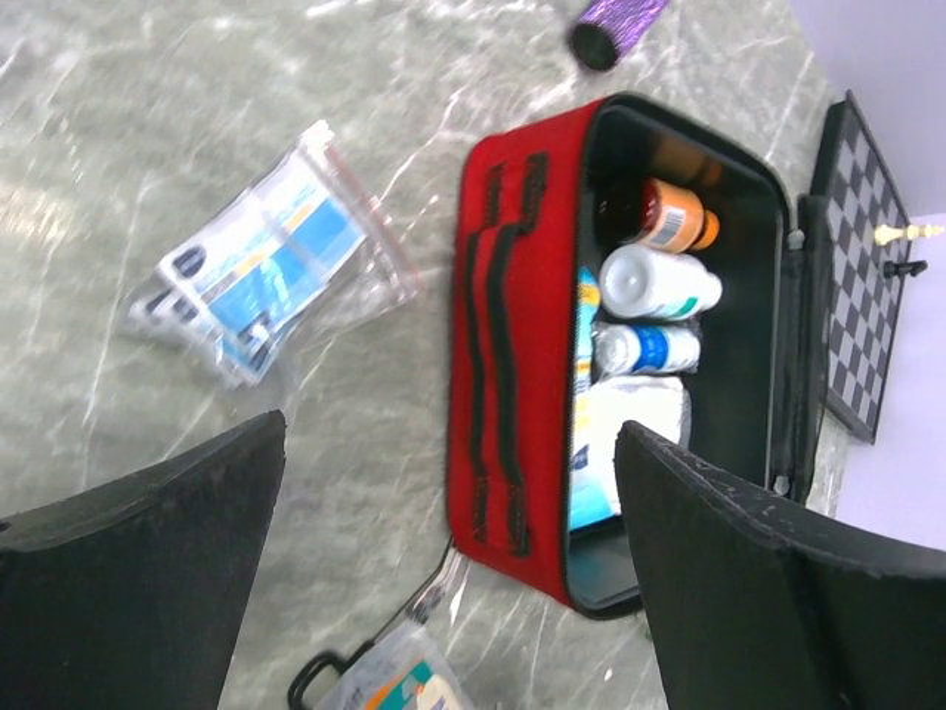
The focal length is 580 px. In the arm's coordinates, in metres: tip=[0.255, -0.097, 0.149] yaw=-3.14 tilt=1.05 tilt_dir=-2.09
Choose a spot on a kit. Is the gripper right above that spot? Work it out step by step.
Kit: at (537, 178)
Spot straight below the gripper: (251, 389)
Error right in the image ≈ 0.106 m
Error up in the image ≈ 0.098 m
Image right, in the arm's axes = (cos(yaw), sin(yaw)) = (cos(-3.14), sin(-3.14)) = (-1.000, -0.002)
Image up, in the arm's axes = (-sin(yaw), cos(yaw)) = (0.002, -1.000)
Move = error right * image right + error up * image up = 0.106 * (-1.000, -0.002) + 0.098 * (0.002, -1.000) = (-0.106, -0.098) m
Target = tip + move = (0.255, -0.097) + (-0.106, -0.098) = (0.149, -0.195) m
Length of the move = sqrt((-0.106)^2 + (-0.098)^2) = 0.144 m
Lined up (within 0.02 m)? 0.144 >= 0.02, so no
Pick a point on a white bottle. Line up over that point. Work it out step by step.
White bottle: at (645, 281)
Spot straight below the gripper: (251, 389)
Error right in the image ≈ 0.225 m
Error up in the image ≈ 0.061 m
Image right, in the arm's axes = (cos(yaw), sin(yaw)) = (cos(-3.14), sin(-3.14)) = (-1.000, -0.002)
Image up, in the arm's axes = (-sin(yaw), cos(yaw)) = (0.002, -1.000)
Move = error right * image right + error up * image up = 0.225 * (-1.000, -0.002) + 0.061 * (0.002, -1.000) = (-0.225, -0.061) m
Target = tip + move = (0.255, -0.097) + (-0.225, -0.061) = (0.030, -0.158) m
Length of the move = sqrt((-0.225)^2 + (-0.061)^2) = 0.233 m
Lined up to begin with (within 0.02 m)? 0.233 >= 0.02, so no
